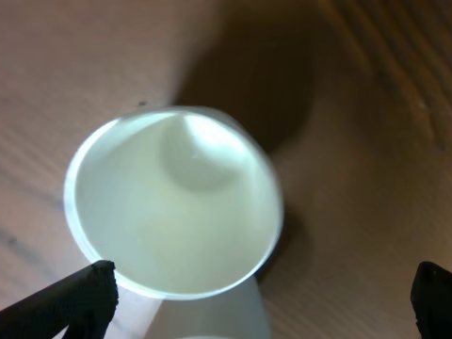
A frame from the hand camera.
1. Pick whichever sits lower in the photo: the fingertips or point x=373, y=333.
point x=373, y=333
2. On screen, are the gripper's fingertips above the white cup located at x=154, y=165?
no
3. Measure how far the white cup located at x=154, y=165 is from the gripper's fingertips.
approximately 4.1in
